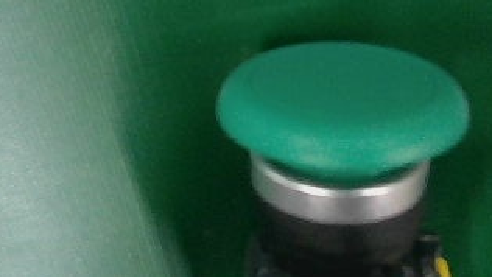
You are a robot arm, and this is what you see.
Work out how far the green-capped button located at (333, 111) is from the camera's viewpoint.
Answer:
approx. 11.0 centimetres
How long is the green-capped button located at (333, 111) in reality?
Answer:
approx. 3.9 centimetres
